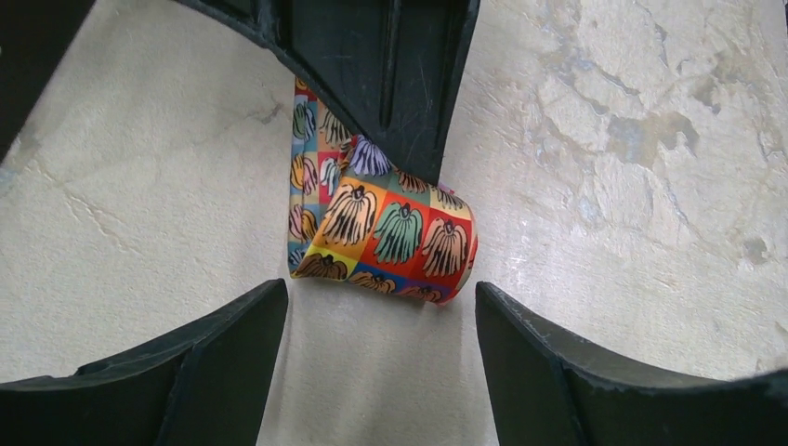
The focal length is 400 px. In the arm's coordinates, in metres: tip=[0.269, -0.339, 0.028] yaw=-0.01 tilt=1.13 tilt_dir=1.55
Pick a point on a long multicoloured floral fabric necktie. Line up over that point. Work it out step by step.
Long multicoloured floral fabric necktie: at (381, 227)
Spot straight below the gripper: (379, 290)
Offset right in the picture ≈ 0.001 m
Offset up in the picture ≈ 0.017 m
Picture right, in the arm's axes = (cos(yaw), sin(yaw)) = (cos(-0.01), sin(-0.01)) = (1.000, -0.010)
Picture up, in the arm's axes = (-sin(yaw), cos(yaw)) = (0.010, 1.000)
Move = offset right × picture right + offset up × picture up = 0.001 × (1.000, -0.010) + 0.017 × (0.010, 1.000) = (0.001, 0.017) m
Goal = tip + move = (0.269, -0.339) + (0.001, 0.017) = (0.270, -0.322) m
Distance to move = √(0.001² + 0.017²) = 0.017 m
Lined up already (within 0.02 m)? 0.017 < 0.02, so yes
